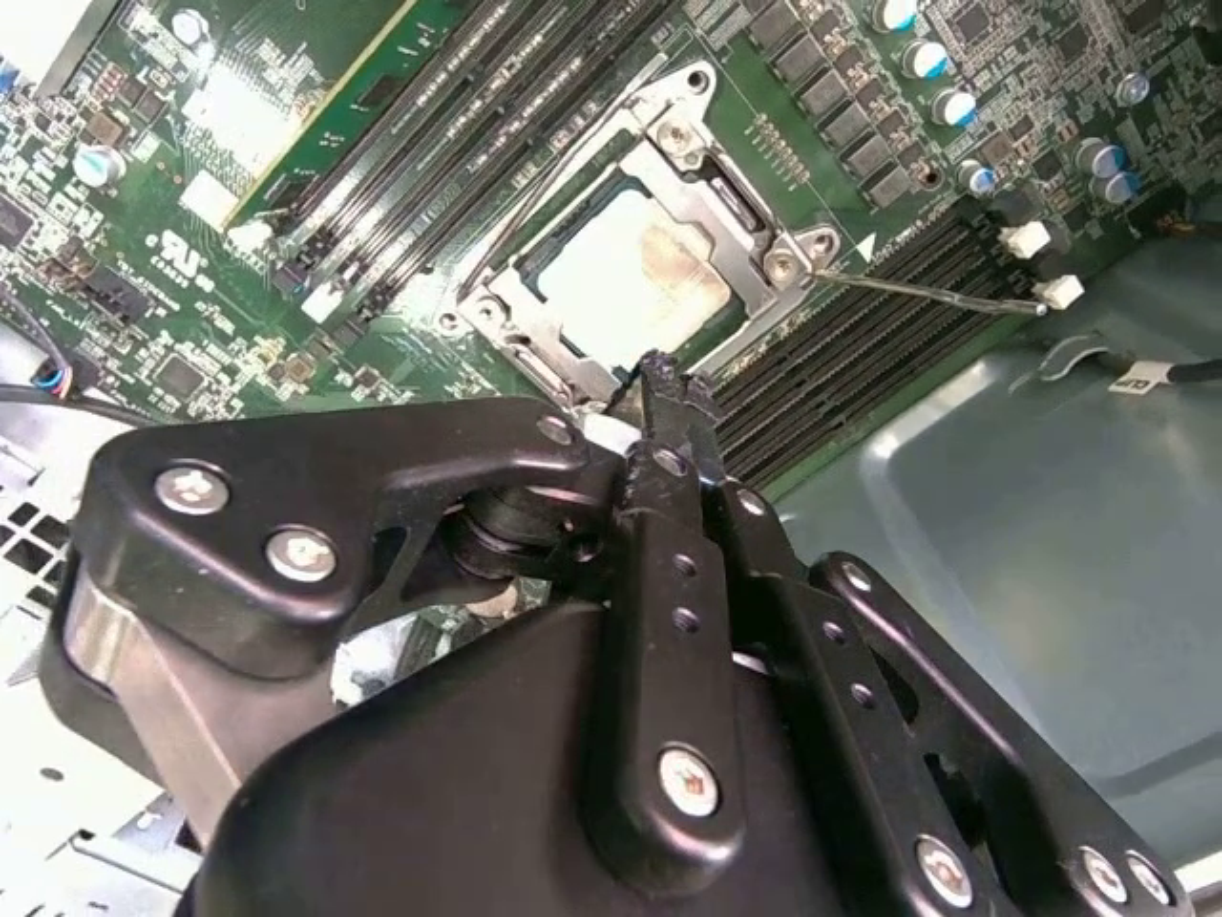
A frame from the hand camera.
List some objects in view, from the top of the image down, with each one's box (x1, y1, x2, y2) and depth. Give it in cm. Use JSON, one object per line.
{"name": "green motherboard", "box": [0, 0, 1222, 420], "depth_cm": 20.4}
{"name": "black RAM slot", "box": [292, 0, 538, 224], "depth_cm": 18.1}
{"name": "green RAM module", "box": [229, 0, 464, 225], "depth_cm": 16.4}
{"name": "silver cylindrical capacitor", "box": [901, 38, 949, 80], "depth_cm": 18.1}
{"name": "silver cylindrical capacitor", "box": [1115, 73, 1151, 107], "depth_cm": 19.2}
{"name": "silver cylindrical capacitor", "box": [932, 90, 978, 128], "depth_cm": 18.7}
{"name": "silver cylindrical capacitor", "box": [1075, 138, 1127, 180], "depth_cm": 19.4}
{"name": "silver cylindrical capacitor", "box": [73, 145, 126, 189], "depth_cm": 19.3}
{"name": "silver cylindrical capacitor", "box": [959, 160, 999, 199], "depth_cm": 19.6}
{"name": "silver cylindrical capacitor", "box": [1090, 172, 1140, 206], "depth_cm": 19.9}
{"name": "black RAM slot", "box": [718, 210, 1031, 485], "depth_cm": 23.5}
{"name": "black cable", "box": [1167, 359, 1222, 384], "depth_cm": 17.7}
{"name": "black cable", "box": [0, 384, 158, 428], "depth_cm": 22.7}

